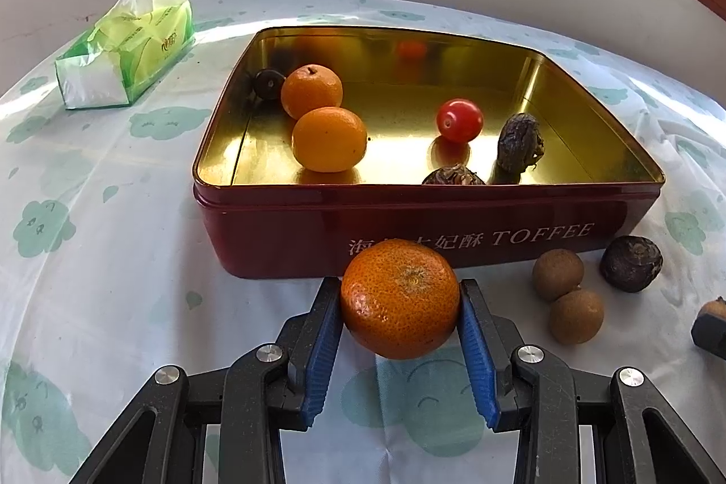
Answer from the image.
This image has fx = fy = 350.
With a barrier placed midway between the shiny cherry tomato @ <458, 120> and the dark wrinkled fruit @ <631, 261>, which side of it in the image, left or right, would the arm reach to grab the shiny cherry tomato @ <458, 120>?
left
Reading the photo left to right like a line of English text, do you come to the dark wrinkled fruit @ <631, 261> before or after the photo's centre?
after
